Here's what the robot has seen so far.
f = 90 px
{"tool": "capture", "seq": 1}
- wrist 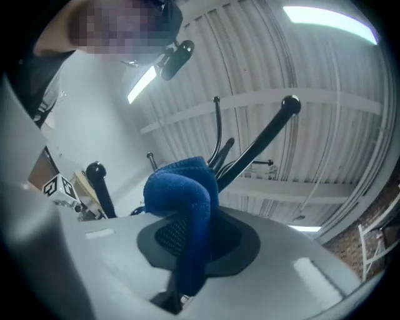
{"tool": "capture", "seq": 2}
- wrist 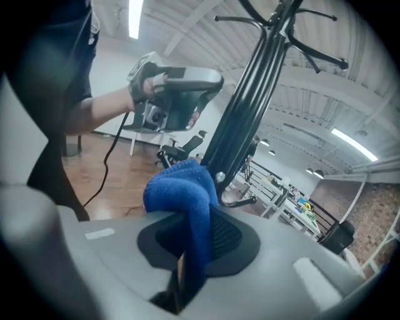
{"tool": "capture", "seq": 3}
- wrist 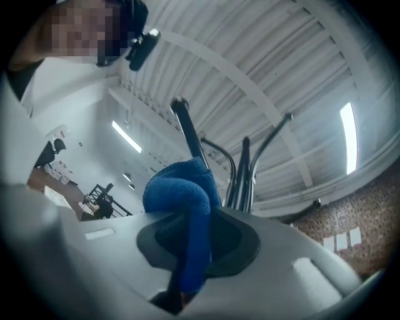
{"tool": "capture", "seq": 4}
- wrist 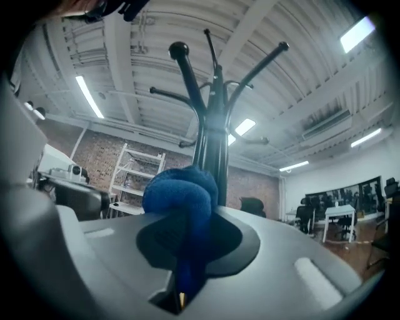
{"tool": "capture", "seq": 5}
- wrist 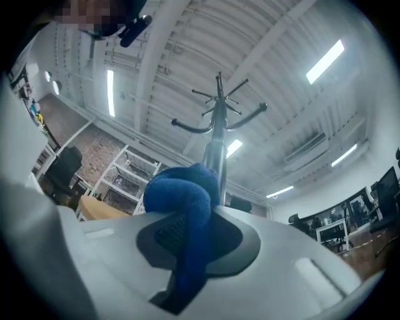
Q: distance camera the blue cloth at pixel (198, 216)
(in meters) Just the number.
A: 0.08
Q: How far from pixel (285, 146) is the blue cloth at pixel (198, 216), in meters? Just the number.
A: 3.20
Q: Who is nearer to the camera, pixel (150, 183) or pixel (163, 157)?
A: pixel (150, 183)
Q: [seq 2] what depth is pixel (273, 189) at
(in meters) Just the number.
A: 1.73
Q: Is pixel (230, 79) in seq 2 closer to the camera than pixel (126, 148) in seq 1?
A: Yes
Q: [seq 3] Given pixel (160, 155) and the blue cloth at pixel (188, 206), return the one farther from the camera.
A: pixel (160, 155)
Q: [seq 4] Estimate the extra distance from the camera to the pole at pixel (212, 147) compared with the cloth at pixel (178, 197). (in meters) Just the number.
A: 0.06
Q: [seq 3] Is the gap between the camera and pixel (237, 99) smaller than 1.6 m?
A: Yes
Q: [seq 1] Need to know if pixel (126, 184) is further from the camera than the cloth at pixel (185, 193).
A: Yes
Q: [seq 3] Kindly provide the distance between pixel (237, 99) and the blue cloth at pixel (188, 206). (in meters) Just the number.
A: 1.56
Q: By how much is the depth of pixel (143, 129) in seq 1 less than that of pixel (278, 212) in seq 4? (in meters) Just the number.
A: 1.28
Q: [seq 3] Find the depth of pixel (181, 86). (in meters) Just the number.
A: 1.39
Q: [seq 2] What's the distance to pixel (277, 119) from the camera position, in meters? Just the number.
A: 3.09
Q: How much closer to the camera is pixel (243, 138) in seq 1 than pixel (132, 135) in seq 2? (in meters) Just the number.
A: 1.18
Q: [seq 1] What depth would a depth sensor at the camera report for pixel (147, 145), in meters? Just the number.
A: 2.85
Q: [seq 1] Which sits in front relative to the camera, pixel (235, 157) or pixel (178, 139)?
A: pixel (235, 157)
